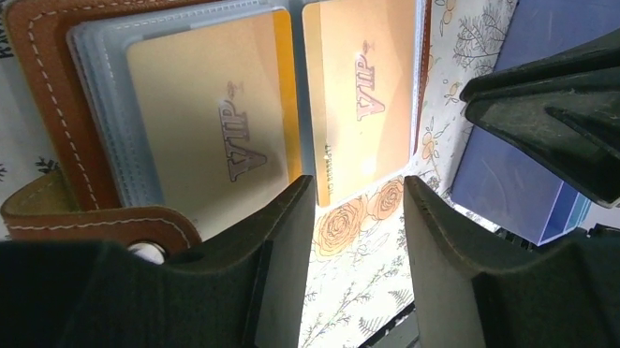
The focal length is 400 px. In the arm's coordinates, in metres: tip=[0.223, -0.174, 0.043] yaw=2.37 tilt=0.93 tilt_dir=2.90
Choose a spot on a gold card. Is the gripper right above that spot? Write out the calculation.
Gold card: at (214, 72)
Going straight down, the gripper lands at: (321, 159)
Error right in the picture ≈ -0.040 m
Error up in the picture ≈ 0.047 m
Picture right, in the arm's axes = (cos(yaw), sin(yaw)) = (cos(2.37), sin(2.37)) = (-0.717, 0.697)
Picture up, in the arm's axes = (-sin(yaw), cos(yaw)) = (-0.697, -0.717)
Move = error right × picture right + error up × picture up = -0.040 × (-0.717, 0.697) + 0.047 × (-0.697, -0.717) = (-0.004, -0.062) m
Goal = tip + move = (0.223, -0.174) + (-0.004, -0.062) = (0.219, -0.236) m
Length of the move = √((-0.004)² + (-0.062)²) = 0.062 m
Lined up (within 0.02 m)? 0.062 ≥ 0.02, so no
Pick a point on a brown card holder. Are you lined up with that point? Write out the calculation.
Brown card holder: at (65, 207)
Going straight down, the gripper lands at: (321, 159)
Error right in the picture ≈ -0.082 m
Error up in the picture ≈ 0.021 m (as if seen from straight overhead; perspective puts the point's pixel below the landing spot)
Picture right, in the arm's axes = (cos(yaw), sin(yaw)) = (cos(2.37), sin(2.37)) = (-0.717, 0.697)
Picture up, in the arm's axes = (-sin(yaw), cos(yaw)) = (-0.697, -0.717)
Move = error right × picture right + error up × picture up = -0.082 × (-0.717, 0.697) + 0.021 × (-0.697, -0.717) = (0.044, -0.072) m
Goal = tip + move = (0.223, -0.174) + (0.044, -0.072) = (0.267, -0.246) m
Length of the move = √(0.044² + (-0.072)²) = 0.084 m
Lined up (within 0.02 m)? 0.084 ≥ 0.02, so no
